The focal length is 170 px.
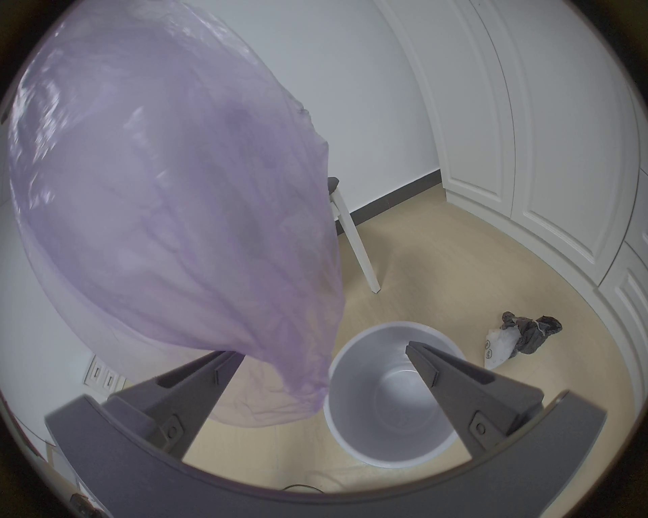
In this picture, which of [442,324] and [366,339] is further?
[442,324]

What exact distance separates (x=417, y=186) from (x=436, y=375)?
1.151 m

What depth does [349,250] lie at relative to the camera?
0.895m

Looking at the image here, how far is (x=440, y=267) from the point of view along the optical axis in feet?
1.881

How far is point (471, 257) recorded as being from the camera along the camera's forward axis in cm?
52.9

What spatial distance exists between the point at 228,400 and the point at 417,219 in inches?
47.40

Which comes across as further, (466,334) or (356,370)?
(466,334)

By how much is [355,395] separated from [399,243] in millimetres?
640

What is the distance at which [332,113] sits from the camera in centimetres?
68.1

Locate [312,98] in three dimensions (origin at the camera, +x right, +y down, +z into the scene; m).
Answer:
(-0.053, -0.746, 0.627)

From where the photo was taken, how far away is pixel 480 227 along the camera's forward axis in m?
0.589

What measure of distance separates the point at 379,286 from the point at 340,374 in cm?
42.3

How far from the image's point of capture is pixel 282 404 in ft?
1.518

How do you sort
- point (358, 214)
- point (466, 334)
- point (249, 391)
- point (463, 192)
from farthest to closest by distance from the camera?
point (358, 214)
point (463, 192)
point (249, 391)
point (466, 334)

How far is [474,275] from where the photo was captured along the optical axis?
1.577 ft

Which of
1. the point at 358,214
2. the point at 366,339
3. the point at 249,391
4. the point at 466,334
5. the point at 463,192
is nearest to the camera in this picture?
the point at 366,339

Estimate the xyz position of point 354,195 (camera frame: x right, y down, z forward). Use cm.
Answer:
(17.2, -36.0, 93.5)

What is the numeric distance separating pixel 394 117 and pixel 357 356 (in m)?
1.061

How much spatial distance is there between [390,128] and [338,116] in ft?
0.937

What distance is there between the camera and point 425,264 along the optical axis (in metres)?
0.616

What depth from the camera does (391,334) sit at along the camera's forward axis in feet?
0.970

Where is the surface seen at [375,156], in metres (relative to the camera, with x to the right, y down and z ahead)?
(0.277, -0.548, 0.831)

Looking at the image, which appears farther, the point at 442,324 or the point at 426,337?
the point at 442,324
